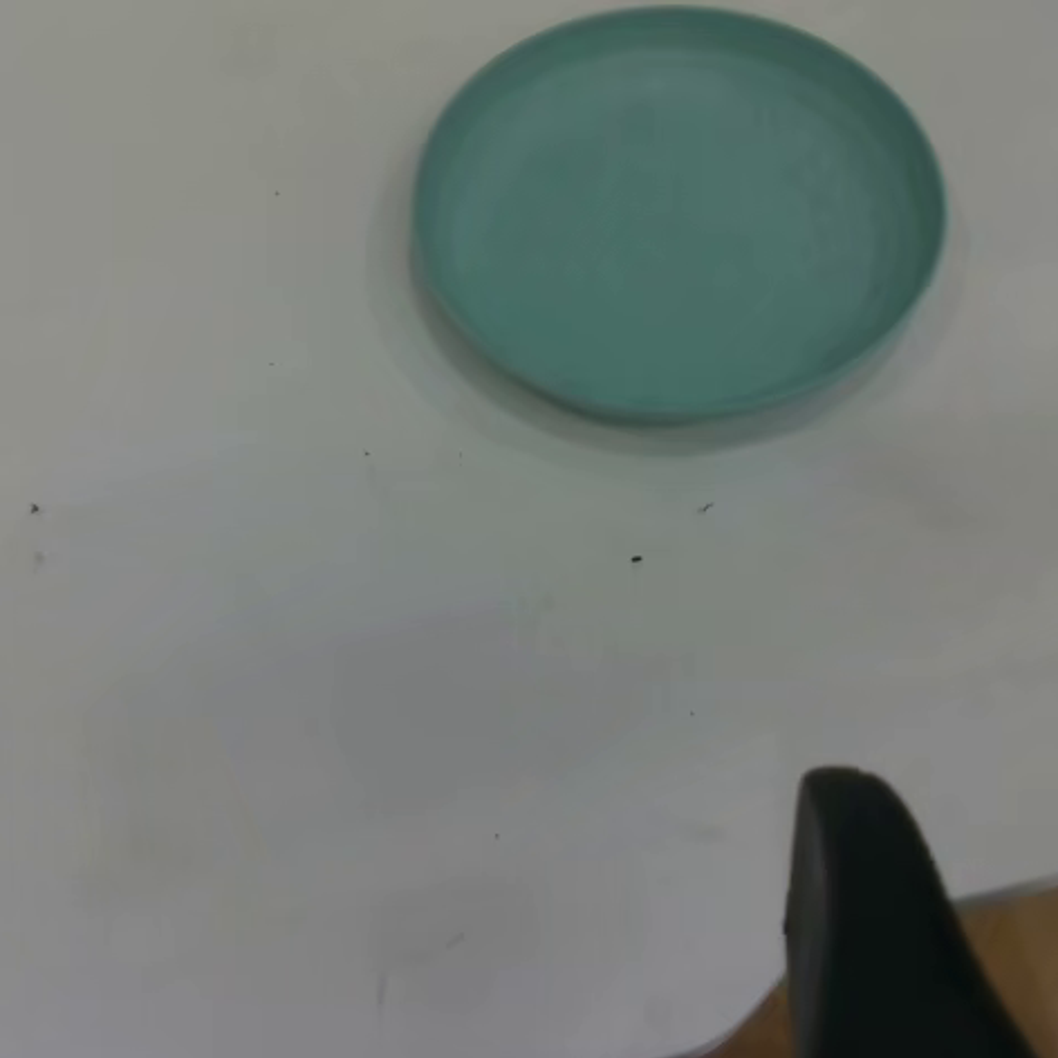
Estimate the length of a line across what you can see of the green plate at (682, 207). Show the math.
Actual span ~ 19.7 cm
Edge pixels: (415, 214), (944, 214)
Span in the image = 944 - 415 = 529 px
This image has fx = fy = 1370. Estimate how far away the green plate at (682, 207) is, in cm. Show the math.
Distance = focal length * actual span / span in the image = 1370 * 19.7 / 529 = 51.0 cm
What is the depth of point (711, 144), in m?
0.547
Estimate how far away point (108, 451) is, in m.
0.495
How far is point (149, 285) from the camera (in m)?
0.527
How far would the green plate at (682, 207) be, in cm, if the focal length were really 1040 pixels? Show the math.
Distance = focal length * actual span / span in the image = 1040 * 19.7 / 529 = 38.7 cm
